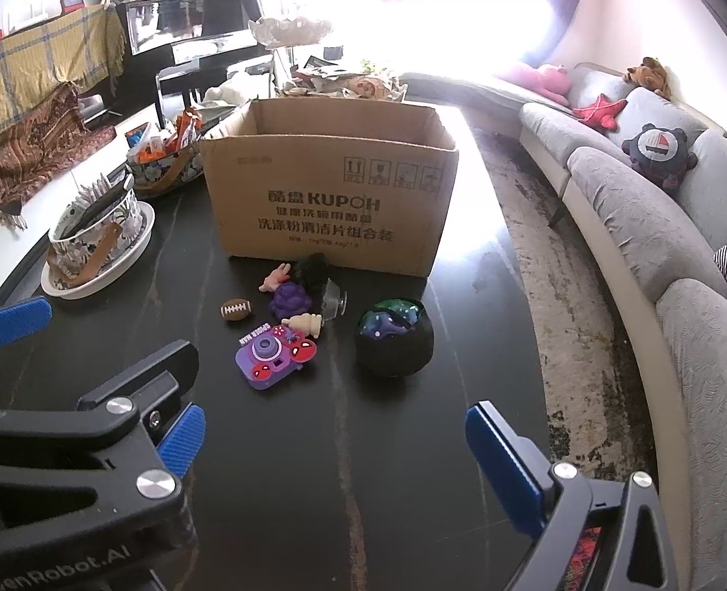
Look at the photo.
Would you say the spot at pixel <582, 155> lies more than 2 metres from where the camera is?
no

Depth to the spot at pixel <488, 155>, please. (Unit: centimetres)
about 168.1 centimetres

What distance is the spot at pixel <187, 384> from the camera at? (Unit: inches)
about 3.8 inches

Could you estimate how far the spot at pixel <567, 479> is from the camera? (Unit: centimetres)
about 5.9 centimetres

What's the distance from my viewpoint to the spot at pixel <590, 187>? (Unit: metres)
about 0.816 metres

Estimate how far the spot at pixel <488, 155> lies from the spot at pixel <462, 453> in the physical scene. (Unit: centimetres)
about 187.4 centimetres

